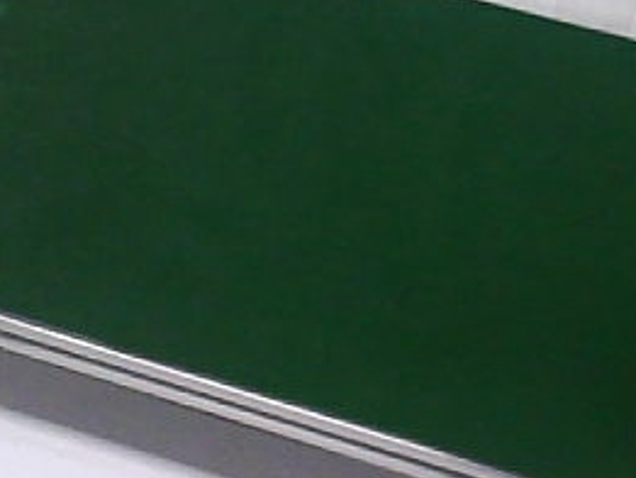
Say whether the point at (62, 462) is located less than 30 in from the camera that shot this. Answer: yes
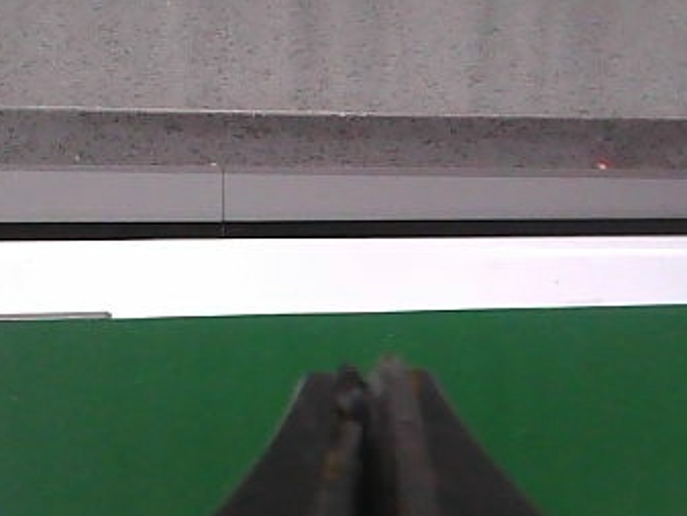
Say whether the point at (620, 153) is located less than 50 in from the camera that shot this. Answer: yes
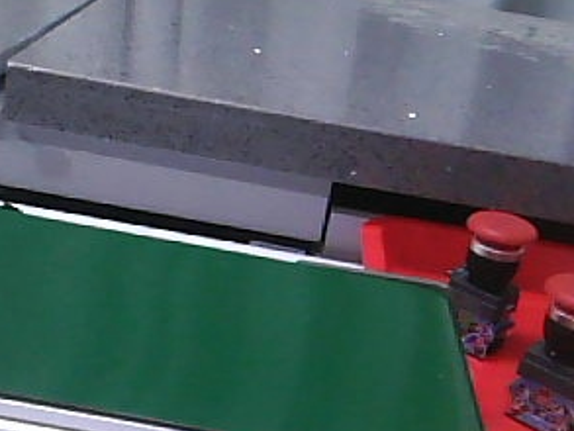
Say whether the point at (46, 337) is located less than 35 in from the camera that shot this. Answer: yes
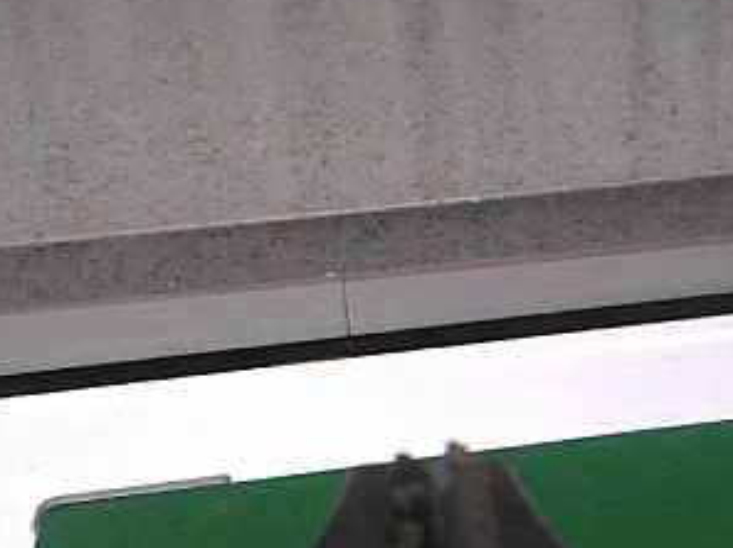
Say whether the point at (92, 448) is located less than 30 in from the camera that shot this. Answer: yes
